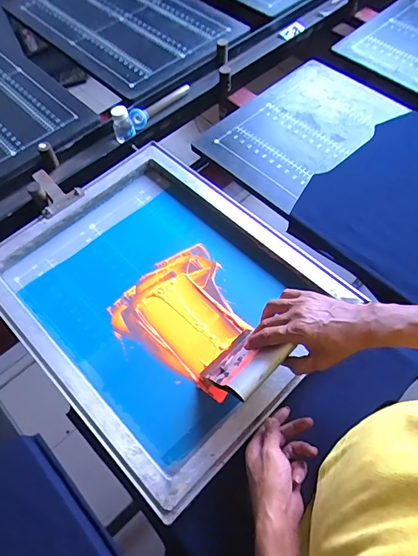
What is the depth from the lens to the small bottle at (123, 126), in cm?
83.1
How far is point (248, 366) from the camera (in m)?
0.542
